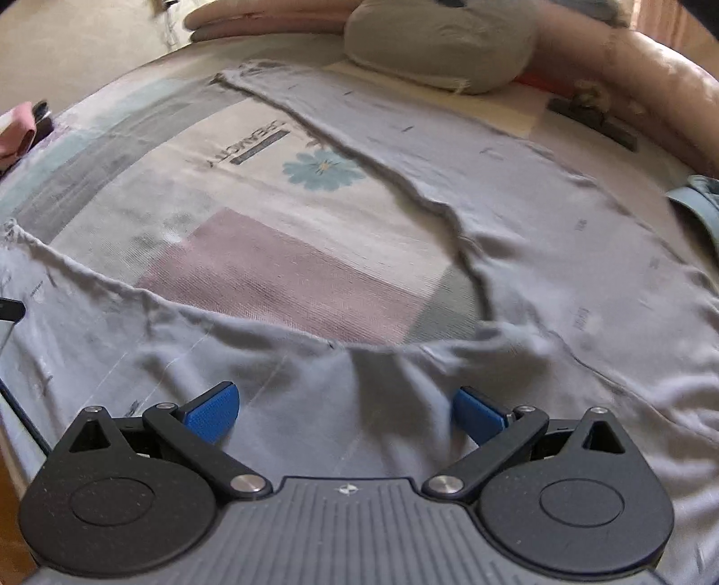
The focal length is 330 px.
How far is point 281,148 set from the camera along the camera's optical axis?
275 mm

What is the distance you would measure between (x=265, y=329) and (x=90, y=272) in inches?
6.06

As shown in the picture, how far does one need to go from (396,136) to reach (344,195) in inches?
4.40

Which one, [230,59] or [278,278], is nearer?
[278,278]

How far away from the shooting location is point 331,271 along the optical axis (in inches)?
7.40

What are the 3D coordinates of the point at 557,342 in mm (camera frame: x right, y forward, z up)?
(112, 155, -19)

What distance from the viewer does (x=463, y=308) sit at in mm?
172

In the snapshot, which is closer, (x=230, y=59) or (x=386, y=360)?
(x=386, y=360)

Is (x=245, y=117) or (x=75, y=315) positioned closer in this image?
(x=75, y=315)

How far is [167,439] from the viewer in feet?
0.22

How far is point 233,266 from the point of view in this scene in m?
0.19

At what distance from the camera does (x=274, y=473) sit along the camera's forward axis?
0.394 ft

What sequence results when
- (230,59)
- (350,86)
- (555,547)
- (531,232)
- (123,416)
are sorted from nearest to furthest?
1. (555,547)
2. (123,416)
3. (531,232)
4. (350,86)
5. (230,59)

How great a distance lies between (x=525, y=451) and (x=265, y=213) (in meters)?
0.21

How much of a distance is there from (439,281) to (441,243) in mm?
32

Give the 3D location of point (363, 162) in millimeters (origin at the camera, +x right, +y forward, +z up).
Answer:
(12, 259, 121)

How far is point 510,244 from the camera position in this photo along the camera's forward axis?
0.20 m

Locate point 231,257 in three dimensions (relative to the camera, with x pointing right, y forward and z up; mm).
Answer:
(-72, 195, 31)

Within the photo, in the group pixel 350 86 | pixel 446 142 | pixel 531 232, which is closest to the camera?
pixel 531 232

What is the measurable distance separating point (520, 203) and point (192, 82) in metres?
0.56

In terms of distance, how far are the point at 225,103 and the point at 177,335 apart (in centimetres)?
34.5

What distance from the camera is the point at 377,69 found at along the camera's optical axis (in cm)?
41.1

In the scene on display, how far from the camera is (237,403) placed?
133 millimetres
